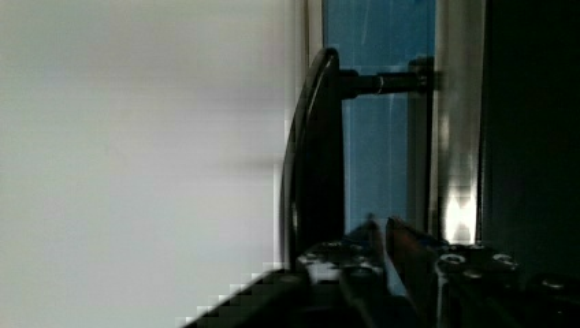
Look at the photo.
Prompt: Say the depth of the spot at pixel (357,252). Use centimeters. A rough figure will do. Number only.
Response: 13

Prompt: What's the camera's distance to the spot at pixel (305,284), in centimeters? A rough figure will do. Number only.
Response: 11

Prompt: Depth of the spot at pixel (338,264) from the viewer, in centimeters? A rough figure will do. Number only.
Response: 12

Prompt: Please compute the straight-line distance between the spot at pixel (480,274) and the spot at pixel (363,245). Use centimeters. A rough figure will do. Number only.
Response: 4

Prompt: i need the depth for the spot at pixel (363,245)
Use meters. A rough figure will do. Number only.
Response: 0.14

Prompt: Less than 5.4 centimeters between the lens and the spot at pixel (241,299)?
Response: nope

